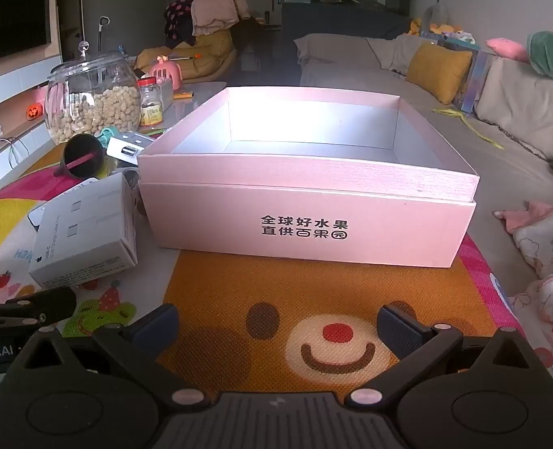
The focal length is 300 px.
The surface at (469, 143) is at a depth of 59.4cm.
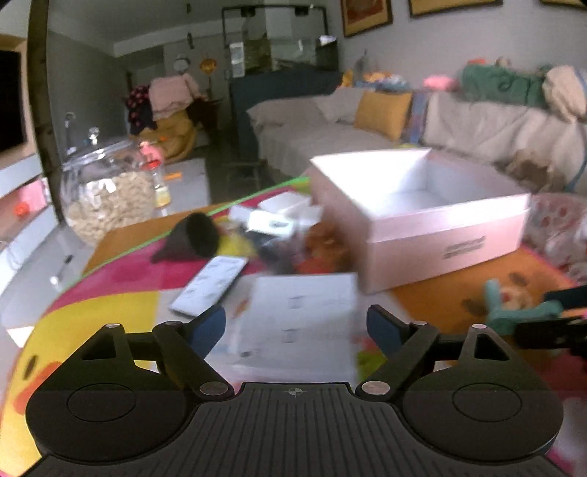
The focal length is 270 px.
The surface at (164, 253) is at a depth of 26.8cm.
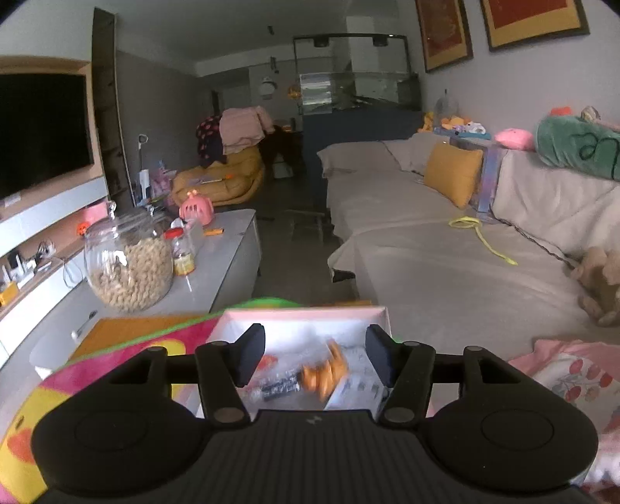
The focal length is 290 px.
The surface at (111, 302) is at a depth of 62.6cm.
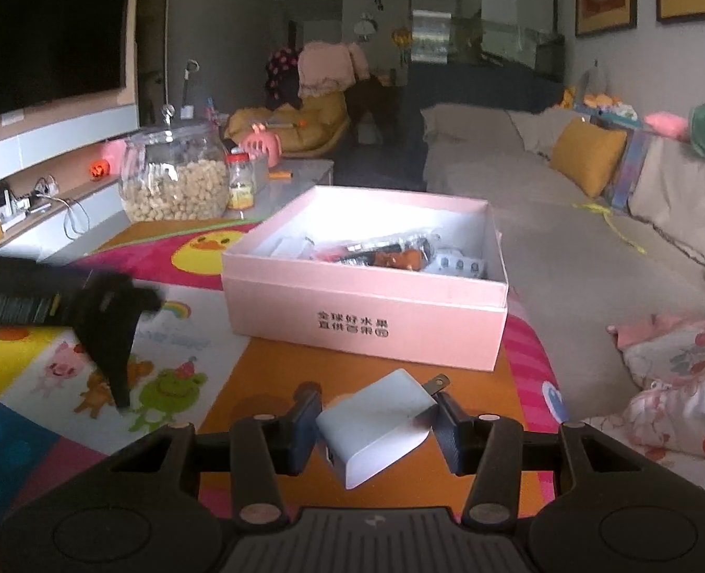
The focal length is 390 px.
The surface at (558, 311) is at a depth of 45.4cm.
